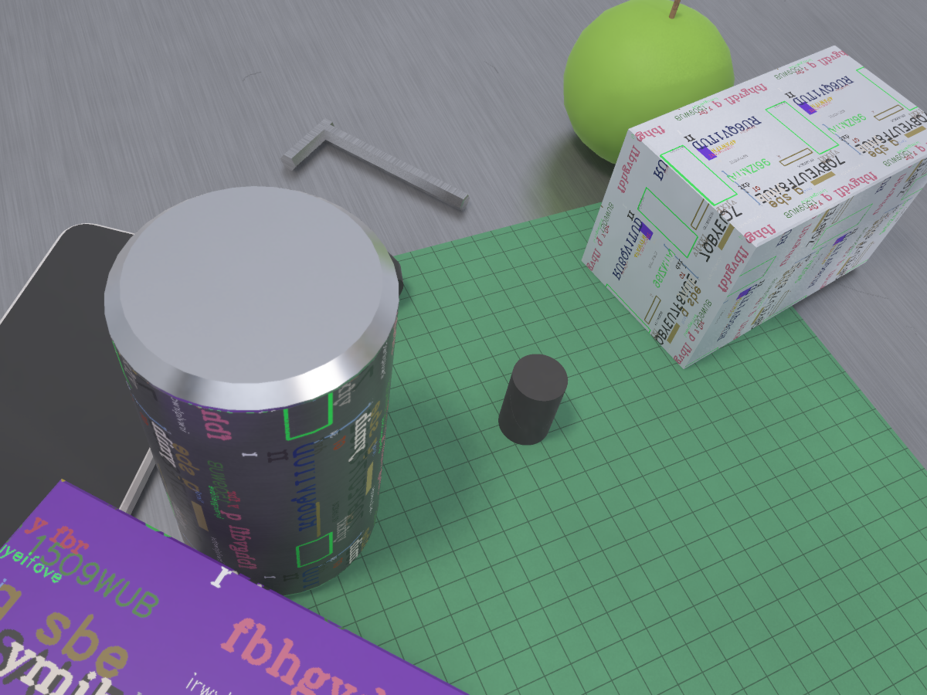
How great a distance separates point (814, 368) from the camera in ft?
1.169

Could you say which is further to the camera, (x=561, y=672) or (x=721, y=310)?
(x=721, y=310)

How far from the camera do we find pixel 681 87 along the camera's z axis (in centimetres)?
36.4

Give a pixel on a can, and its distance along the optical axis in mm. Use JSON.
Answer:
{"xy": [261, 375], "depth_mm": 178}

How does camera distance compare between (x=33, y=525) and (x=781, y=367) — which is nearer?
(x=33, y=525)

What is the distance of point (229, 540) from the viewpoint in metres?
0.235

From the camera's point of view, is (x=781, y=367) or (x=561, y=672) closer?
(x=561, y=672)

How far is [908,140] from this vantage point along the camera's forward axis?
33.1cm

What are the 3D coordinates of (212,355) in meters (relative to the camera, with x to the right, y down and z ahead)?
(-0.053, 0.002, 0.179)

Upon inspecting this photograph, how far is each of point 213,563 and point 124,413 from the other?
119 millimetres

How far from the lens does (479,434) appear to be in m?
0.318

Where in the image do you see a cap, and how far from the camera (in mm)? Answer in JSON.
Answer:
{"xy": [532, 398], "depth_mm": 292}

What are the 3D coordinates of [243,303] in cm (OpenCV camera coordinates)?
(-4.9, -1.0, 18.8)

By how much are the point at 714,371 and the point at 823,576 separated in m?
0.089

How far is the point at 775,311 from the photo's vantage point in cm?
36.6

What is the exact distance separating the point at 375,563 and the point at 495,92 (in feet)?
0.858

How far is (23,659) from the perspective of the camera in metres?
0.182

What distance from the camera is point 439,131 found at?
1.370 ft

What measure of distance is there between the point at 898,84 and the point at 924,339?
0.192 metres
